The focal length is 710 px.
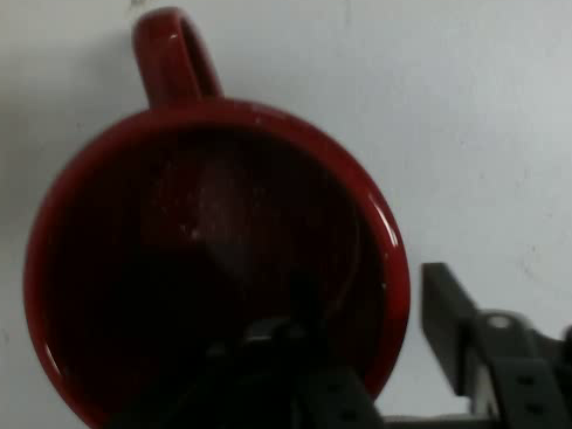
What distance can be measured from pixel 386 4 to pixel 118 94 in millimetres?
102

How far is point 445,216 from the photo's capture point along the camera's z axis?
26.6 cm

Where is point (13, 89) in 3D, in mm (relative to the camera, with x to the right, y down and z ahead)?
(-102, -47, 262)

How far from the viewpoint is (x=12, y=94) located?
262 millimetres

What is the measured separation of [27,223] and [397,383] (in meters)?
0.16

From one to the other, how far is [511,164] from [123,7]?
15.2 centimetres

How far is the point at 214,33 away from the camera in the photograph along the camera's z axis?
25.7cm

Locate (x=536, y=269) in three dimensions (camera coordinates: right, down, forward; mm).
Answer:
(93, 20, 268)

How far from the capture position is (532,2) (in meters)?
0.26

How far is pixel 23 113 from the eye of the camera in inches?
10.37

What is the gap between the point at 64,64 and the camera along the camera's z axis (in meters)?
0.26

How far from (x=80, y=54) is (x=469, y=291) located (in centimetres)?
17.0

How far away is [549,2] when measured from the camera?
0.839 feet

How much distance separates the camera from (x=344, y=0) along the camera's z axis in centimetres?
25.5

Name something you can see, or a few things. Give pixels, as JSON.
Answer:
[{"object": "upright red mug", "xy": [212, 284]}]
